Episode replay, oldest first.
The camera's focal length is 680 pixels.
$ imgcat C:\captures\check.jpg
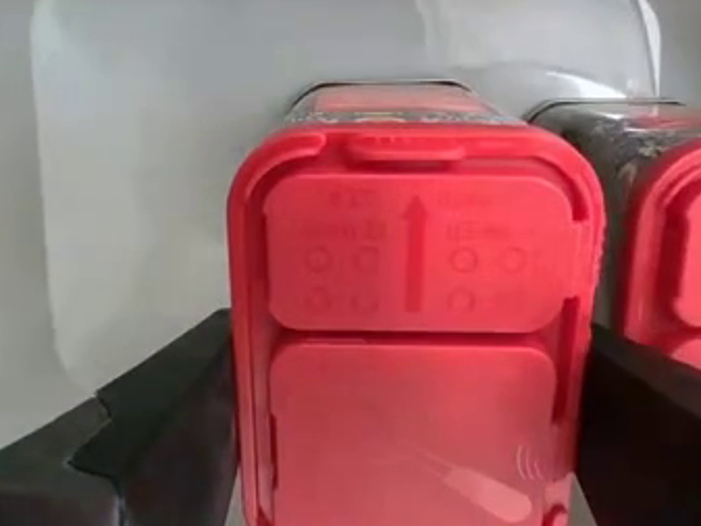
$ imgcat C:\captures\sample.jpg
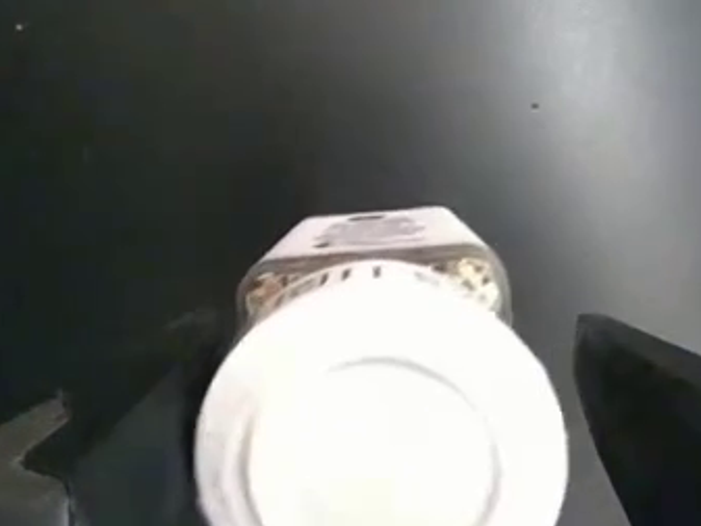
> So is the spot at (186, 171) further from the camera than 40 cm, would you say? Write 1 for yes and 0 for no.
0
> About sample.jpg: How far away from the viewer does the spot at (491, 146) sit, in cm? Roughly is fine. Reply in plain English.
17 cm, roughly.
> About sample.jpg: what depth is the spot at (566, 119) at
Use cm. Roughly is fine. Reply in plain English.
I'd estimate 17 cm.
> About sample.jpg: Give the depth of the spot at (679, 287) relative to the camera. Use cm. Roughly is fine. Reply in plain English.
I'd estimate 17 cm.
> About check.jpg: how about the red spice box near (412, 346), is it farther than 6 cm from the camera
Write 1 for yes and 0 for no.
1
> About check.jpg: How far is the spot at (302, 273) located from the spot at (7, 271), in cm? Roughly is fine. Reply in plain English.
It's about 11 cm.
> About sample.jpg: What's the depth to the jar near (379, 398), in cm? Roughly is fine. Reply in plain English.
7 cm or so.
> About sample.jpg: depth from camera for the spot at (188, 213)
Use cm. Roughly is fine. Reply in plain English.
It's about 18 cm away.
